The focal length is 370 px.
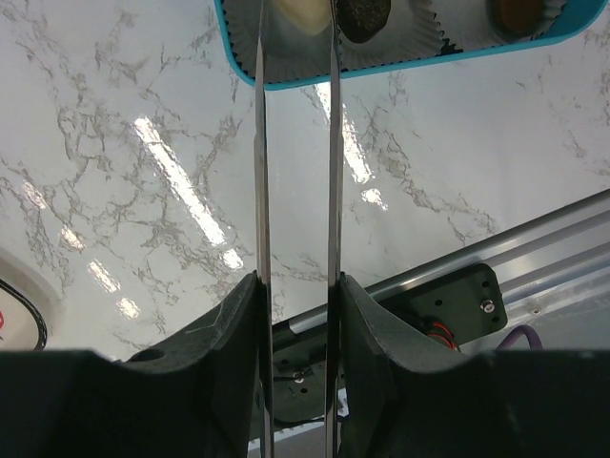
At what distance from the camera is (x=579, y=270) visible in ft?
1.008

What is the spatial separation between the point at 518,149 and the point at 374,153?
0.339 ft

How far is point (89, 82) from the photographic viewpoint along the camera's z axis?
0.230 m

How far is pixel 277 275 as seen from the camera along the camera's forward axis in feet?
0.977

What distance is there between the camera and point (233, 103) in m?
0.240

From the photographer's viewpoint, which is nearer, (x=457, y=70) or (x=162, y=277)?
(x=457, y=70)

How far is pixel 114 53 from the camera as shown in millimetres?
223

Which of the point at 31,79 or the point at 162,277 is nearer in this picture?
the point at 31,79

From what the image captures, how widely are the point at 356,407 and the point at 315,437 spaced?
33.3cm

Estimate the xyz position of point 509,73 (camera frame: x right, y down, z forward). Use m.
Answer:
(0.134, -0.101, 0.240)

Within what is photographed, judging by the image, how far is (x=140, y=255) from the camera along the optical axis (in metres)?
0.284

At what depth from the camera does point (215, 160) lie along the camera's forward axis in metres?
0.255

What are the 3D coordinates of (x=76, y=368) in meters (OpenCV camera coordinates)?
(-0.021, 0.013, 0.034)

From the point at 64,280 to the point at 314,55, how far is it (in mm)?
250

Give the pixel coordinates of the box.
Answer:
[381, 72]

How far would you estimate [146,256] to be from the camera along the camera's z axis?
28.4 cm

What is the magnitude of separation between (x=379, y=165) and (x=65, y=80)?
0.688ft

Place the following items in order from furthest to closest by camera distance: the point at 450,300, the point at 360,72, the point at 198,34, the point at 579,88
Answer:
the point at 450,300 → the point at 579,88 → the point at 198,34 → the point at 360,72
